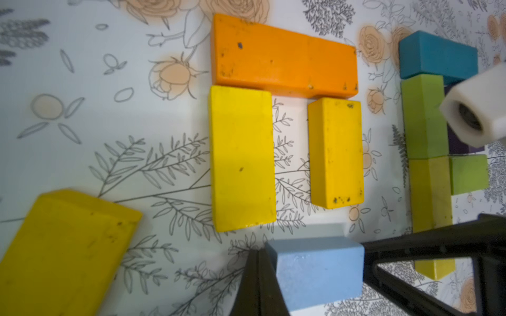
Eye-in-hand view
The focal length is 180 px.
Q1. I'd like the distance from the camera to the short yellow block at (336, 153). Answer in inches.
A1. The depth is 4.0 in.

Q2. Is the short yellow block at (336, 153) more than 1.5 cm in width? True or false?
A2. true

